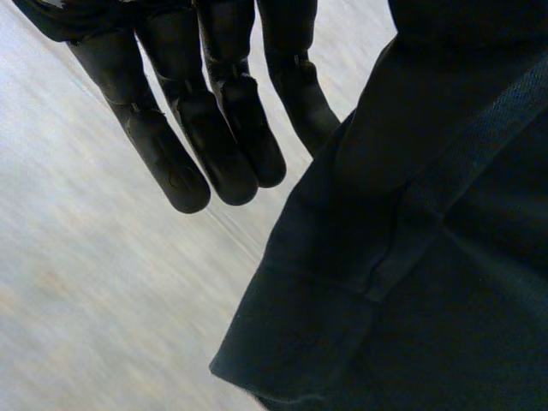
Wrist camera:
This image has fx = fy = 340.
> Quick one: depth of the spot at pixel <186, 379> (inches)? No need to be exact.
21 in, roughly.
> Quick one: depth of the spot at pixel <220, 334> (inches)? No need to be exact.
22 in, roughly.
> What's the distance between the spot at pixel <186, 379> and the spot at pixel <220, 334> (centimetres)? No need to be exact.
~8 cm
